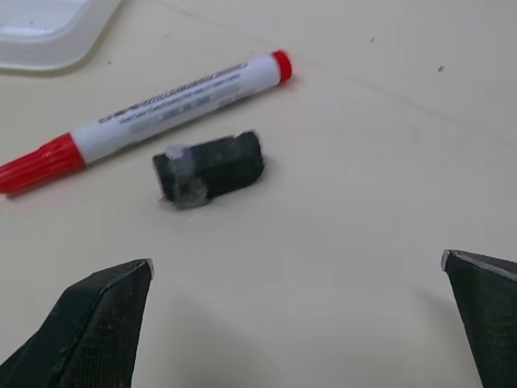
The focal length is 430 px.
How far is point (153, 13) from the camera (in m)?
0.230
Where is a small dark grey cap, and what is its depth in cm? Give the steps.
Pixel: (211, 168)
Endpoints: (159, 182), (262, 160)
Size in pixels = √((262 − 159)² + (182 − 160)²) = 105 px
Real size ≈ 3.6 cm
Distance = focal length × real size ÷ size in pixels = 430 × 3.6 ÷ 105 = 14.7 cm
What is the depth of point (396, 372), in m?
0.099
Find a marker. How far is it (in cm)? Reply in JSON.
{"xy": [144, 122], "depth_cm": 16.2}
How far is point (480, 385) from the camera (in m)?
0.089
